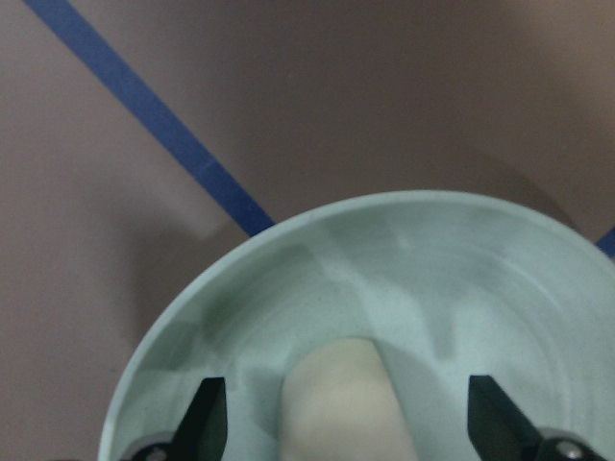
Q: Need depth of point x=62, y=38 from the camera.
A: 0.135 meters.
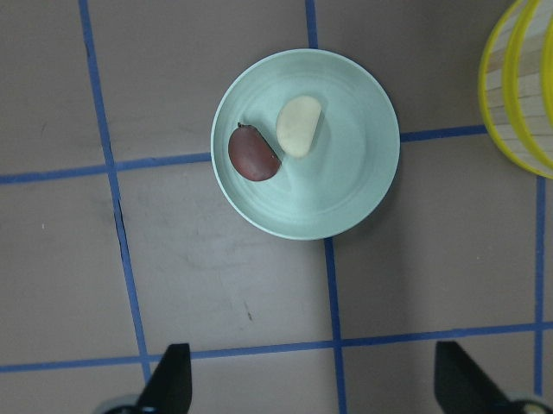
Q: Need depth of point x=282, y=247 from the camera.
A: 0.467 meters.
